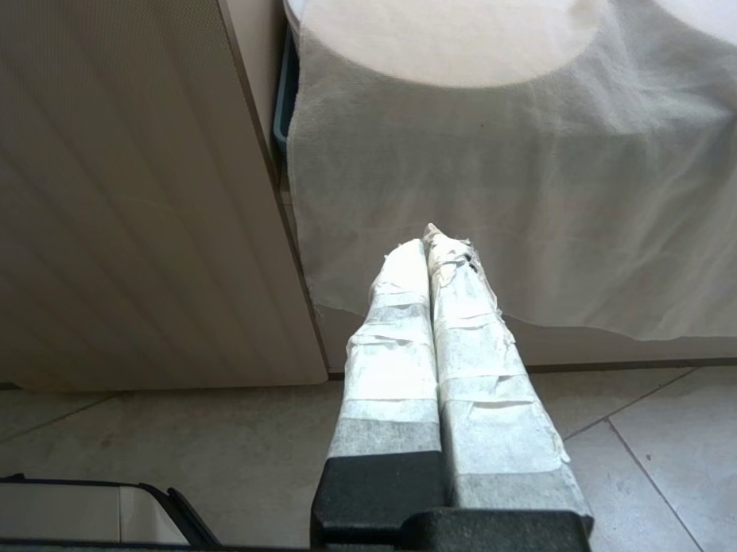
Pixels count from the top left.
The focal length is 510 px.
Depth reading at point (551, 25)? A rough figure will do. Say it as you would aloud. thirty-eight centimetres
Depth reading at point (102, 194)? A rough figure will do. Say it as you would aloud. thirty-seven centimetres
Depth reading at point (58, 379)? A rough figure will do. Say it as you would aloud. sixty-eight centimetres
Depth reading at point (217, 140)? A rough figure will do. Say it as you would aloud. thirty-three centimetres
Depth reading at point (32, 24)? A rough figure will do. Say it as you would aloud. twenty-six centimetres
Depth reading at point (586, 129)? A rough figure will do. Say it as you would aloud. thirty-six centimetres
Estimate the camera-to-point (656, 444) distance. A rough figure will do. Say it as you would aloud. sixty-nine centimetres
